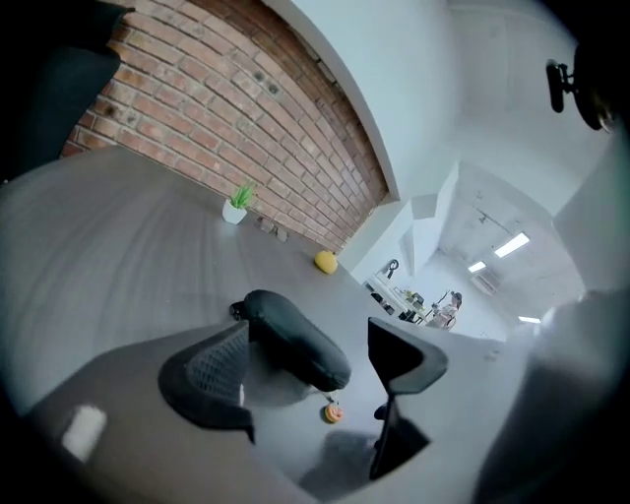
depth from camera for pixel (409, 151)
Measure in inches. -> About 30.2 inches.
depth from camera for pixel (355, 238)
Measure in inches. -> About 47.5 inches.
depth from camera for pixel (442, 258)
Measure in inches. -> About 175.7 inches.
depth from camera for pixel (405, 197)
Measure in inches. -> About 40.4 inches.
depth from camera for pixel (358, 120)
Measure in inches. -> About 24.1 inches.
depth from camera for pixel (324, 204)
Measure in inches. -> About 33.4 inches.
